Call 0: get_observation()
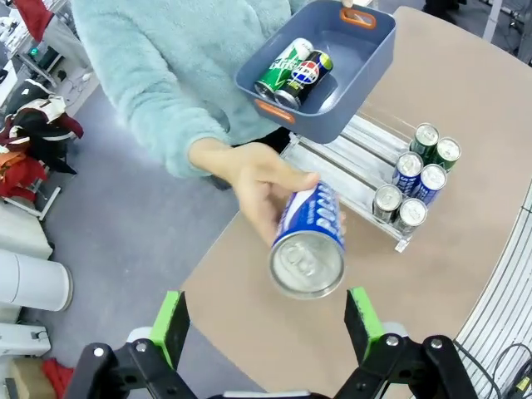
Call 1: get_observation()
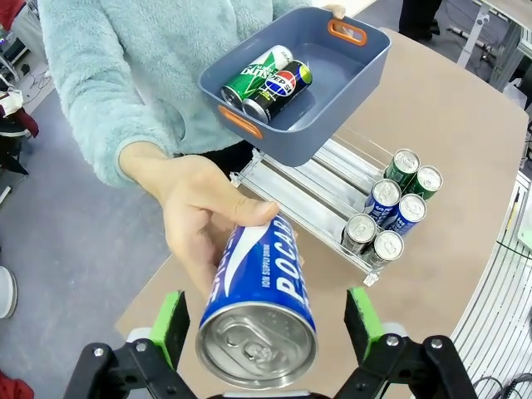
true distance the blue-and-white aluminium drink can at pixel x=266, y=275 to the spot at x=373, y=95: 74.1cm.
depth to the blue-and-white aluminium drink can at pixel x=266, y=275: 13.3cm.
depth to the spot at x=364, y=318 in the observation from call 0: 11.4cm.
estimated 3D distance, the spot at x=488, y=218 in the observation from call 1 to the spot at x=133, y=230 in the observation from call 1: 169.1cm.
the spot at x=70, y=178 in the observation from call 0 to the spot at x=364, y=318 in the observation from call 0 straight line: 285.7cm.
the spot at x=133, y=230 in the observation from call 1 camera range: 163.7cm.
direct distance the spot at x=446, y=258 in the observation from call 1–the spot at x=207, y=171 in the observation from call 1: 57.2cm.
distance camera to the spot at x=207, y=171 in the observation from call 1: 23.0cm.
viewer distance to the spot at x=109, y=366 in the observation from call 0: 8.2cm.
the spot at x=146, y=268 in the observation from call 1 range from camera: 154.8cm.
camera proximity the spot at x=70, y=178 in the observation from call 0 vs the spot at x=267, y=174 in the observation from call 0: The spot at x=267, y=174 in the observation from call 0.
